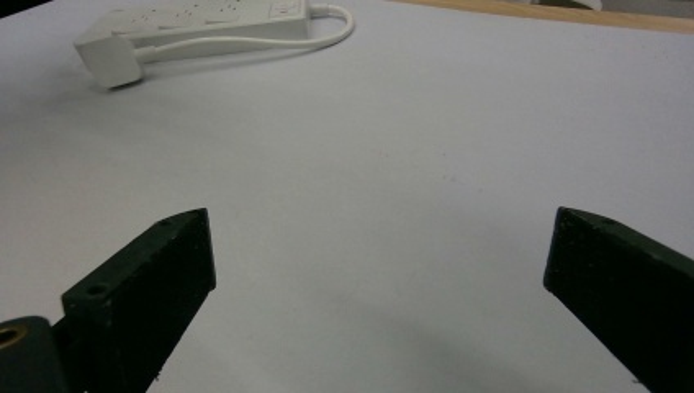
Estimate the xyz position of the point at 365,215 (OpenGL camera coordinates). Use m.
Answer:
(0.010, -0.010, -0.181)

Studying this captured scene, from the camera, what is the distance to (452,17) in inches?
13.56

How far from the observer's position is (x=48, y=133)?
26.2cm

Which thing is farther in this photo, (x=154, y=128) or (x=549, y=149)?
(x=154, y=128)

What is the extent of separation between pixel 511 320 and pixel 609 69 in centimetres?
22.2

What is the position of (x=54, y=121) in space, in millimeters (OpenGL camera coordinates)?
(-227, 58, -274)

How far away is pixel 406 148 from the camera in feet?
0.71

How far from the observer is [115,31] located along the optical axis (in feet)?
1.07

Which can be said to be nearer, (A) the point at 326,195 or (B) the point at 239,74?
(A) the point at 326,195

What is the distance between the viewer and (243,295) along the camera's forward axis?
0.15 metres

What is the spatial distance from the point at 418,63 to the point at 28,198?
283 millimetres

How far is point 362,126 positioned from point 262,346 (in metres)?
0.15

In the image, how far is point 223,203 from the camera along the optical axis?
0.642 ft

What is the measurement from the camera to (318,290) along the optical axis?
15.4 centimetres

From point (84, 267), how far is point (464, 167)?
203mm

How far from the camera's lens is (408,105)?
24.7 centimetres

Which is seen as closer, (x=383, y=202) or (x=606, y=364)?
(x=606, y=364)
